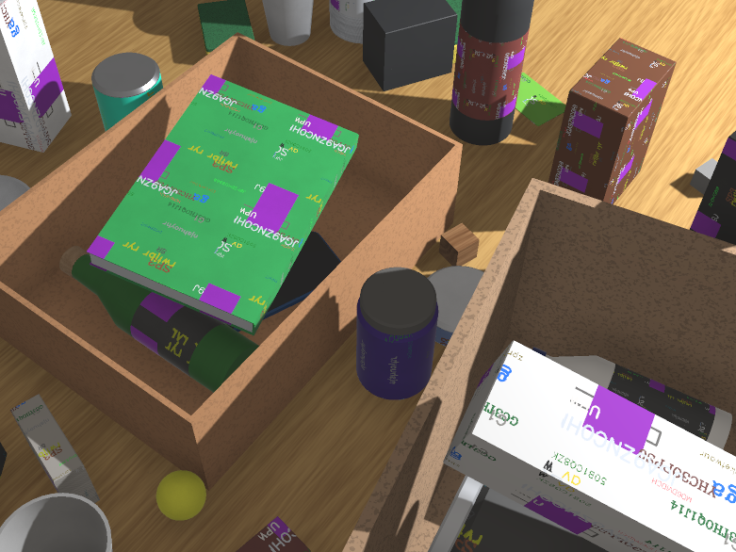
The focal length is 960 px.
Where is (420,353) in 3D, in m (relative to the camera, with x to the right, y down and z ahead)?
(0.047, 0.070, 0.863)

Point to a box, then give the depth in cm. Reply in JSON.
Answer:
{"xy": [53, 448], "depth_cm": 80.7}

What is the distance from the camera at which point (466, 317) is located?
71.0 cm

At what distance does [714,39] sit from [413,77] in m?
0.414

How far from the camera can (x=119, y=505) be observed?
84.9cm

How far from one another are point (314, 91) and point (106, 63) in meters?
0.230

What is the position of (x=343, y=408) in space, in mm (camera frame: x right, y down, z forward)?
(-23, 126, 913)

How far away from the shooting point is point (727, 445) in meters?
0.891

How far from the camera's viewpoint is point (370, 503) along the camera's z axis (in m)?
0.617

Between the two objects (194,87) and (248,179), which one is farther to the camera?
(194,87)

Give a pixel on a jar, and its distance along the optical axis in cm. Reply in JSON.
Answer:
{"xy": [396, 332], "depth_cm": 83.1}

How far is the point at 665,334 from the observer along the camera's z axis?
0.854m

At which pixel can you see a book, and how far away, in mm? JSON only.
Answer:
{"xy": [225, 203], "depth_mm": 913}

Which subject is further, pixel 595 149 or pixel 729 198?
pixel 595 149

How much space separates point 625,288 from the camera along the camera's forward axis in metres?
0.833

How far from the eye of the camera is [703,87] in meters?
1.210

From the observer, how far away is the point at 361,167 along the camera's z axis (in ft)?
3.573

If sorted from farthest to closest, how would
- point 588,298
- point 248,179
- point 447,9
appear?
point 447,9
point 248,179
point 588,298

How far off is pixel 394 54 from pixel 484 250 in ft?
0.930

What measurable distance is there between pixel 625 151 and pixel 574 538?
0.455 metres
